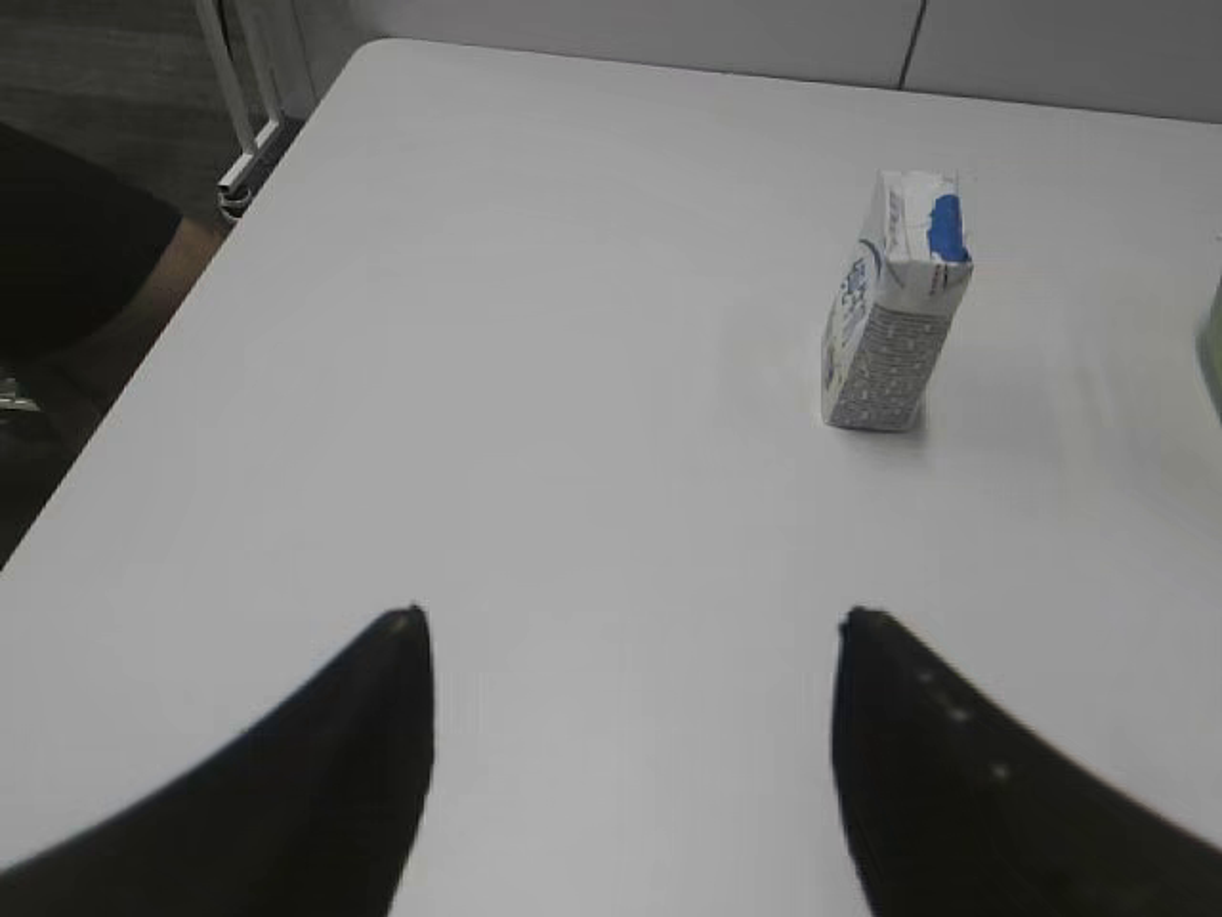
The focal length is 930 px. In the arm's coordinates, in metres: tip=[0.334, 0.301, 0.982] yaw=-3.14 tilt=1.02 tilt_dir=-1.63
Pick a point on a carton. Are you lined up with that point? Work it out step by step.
Carton: at (892, 308)
Where the gripper would land if lowered vertically: below the picture
Offset right in the picture ≈ 0.125 m
Offset up in the picture ≈ 0.233 m
Picture right, in the arm's axes = (cos(yaw), sin(yaw)) = (cos(-3.14), sin(-3.14)) = (-1.000, -0.002)
Picture up, in the arm's axes = (-sin(yaw), cos(yaw)) = (0.002, -1.000)
Move = offset right · picture right + offset up · picture up = 0.125 · (-1.000, -0.002) + 0.233 · (0.002, -1.000) = (-0.125, -0.233) m
Target = tip + move = (0.334, 0.301) + (-0.125, -0.233) = (0.209, 0.068) m
Length of the move = √((-0.125)² + (-0.233)²) = 0.264 m
Lined up (within 0.02 m)? 0.264 ≥ 0.02, so no
